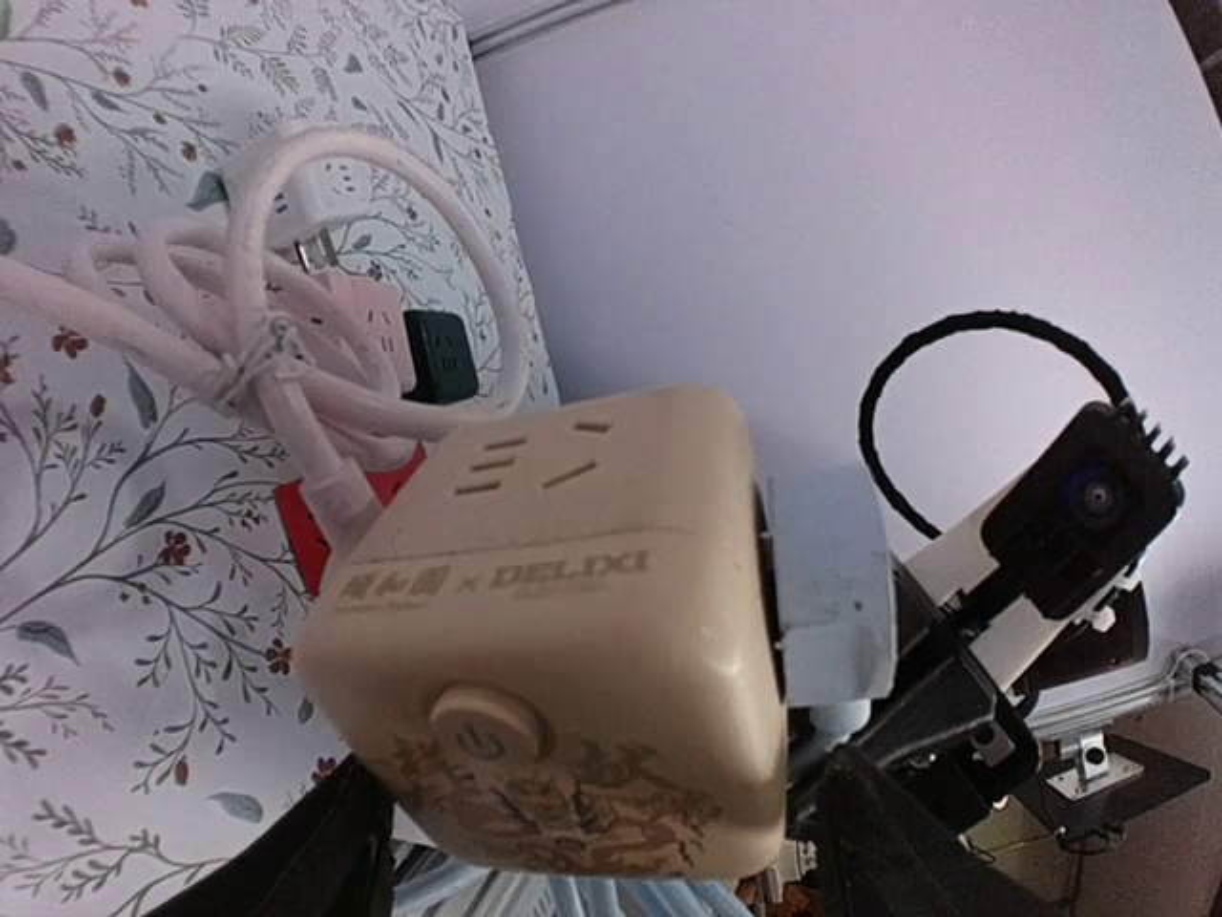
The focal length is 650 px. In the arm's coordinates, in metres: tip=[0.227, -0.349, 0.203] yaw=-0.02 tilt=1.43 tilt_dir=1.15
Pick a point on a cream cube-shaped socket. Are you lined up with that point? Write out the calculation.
Cream cube-shaped socket: pixel (554, 650)
Going straight down, the gripper lands at: (42, 743)
Error right in the picture ≈ -0.046 m, after correcting for the viewing angle (in raw pixels, the point is right of the landing spot)
Error up in the picture ≈ 0.004 m
Picture right, in the arm's axes = (cos(yaw), sin(yaw)) = (cos(-0.02), sin(-0.02)) = (1.000, -0.020)
Picture up, in the arm's axes = (-sin(yaw), cos(yaw)) = (0.020, 1.000)
Move = error right × picture right + error up × picture up = -0.046 × (1.000, -0.020) + 0.004 × (0.020, 1.000) = (-0.046, 0.005) m
Goal = tip + move = (0.227, -0.349) + (-0.046, 0.005) = (0.181, -0.344) m
Length of the move = √((-0.046)² + 0.005²) = 0.046 m
Lined up (within 0.02 m)? 0.046 ≥ 0.02, so no
